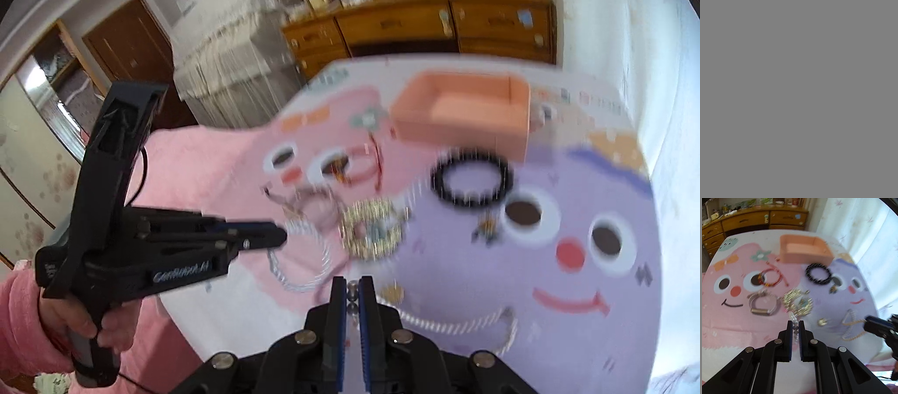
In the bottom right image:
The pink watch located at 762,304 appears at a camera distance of 20.7cm.
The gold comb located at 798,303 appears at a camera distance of 22.6cm.
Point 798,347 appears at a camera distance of 18.1cm.
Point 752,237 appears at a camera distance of 32.9cm.
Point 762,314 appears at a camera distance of 19.7cm.
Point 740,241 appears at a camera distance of 30.6cm.
